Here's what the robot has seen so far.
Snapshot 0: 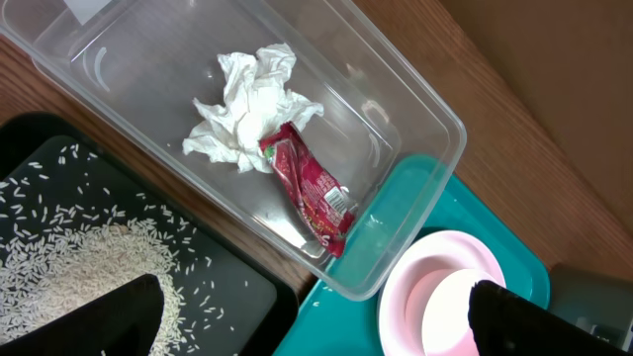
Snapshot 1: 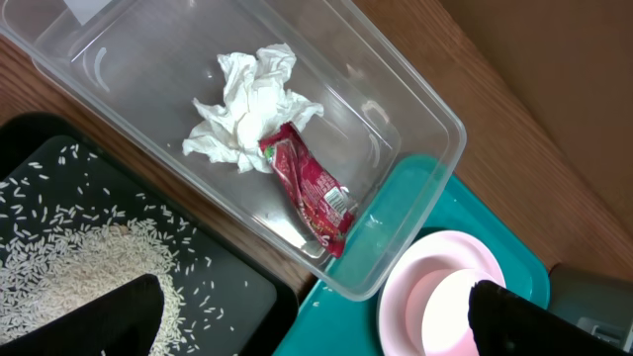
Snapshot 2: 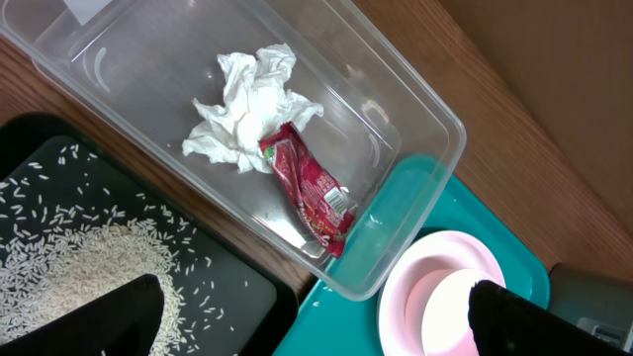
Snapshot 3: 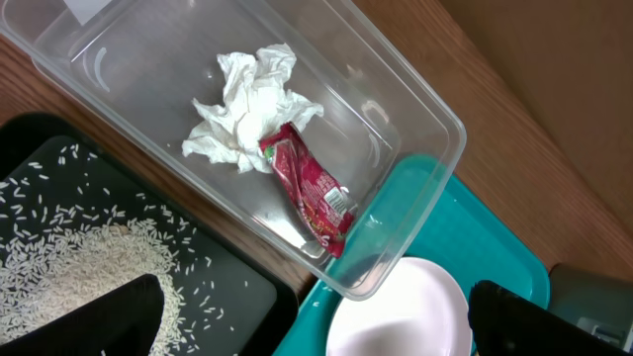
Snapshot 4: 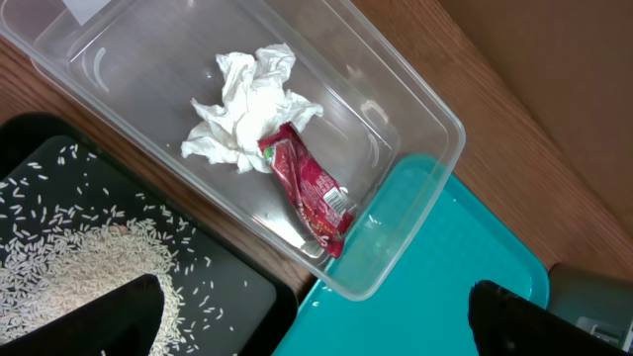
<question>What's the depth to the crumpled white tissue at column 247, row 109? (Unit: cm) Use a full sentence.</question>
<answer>The range from the camera to the crumpled white tissue at column 247, row 109 is 27.4 cm.</answer>
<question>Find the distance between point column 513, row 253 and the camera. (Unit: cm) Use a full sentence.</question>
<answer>The depth of point column 513, row 253 is 44.1 cm.</answer>
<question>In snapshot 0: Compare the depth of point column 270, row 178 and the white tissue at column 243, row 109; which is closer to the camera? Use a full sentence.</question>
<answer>Of the two, point column 270, row 178 and the white tissue at column 243, row 109, the one nearest the camera is the white tissue at column 243, row 109.</answer>
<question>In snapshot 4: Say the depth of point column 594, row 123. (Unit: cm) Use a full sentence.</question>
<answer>The range from the camera to point column 594, row 123 is 42.4 cm.</answer>
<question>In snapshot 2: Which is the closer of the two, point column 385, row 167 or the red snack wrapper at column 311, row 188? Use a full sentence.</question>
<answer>From the camera's viewpoint, the closer of point column 385, row 167 and the red snack wrapper at column 311, row 188 is the red snack wrapper at column 311, row 188.</answer>
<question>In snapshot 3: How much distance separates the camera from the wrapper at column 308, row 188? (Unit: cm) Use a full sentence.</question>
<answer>The camera is separated from the wrapper at column 308, row 188 by 30.5 cm.</answer>
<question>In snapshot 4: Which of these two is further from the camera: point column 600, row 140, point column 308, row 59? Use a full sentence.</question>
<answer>Of point column 600, row 140 and point column 308, row 59, the more distant from the viewpoint is point column 600, row 140.</answer>
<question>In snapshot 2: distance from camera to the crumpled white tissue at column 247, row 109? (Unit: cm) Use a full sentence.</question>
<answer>The photo places the crumpled white tissue at column 247, row 109 at a depth of 27.3 cm.</answer>
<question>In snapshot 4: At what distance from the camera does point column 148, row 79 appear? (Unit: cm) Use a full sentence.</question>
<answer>From where the picture was taken, point column 148, row 79 is about 29.2 cm away.</answer>
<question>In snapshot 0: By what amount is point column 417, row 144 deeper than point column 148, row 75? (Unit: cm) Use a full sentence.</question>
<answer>The additional distance from the camera to point column 417, row 144, beyond point column 148, row 75, is 7.3 cm.</answer>
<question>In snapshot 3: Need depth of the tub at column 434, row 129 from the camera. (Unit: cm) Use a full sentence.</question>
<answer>From the lens, the tub at column 434, row 129 is about 30.7 cm away.</answer>
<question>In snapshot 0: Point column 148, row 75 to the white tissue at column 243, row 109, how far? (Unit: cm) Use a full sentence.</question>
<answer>The distance from point column 148, row 75 to the white tissue at column 243, row 109 is 10.0 cm.</answer>
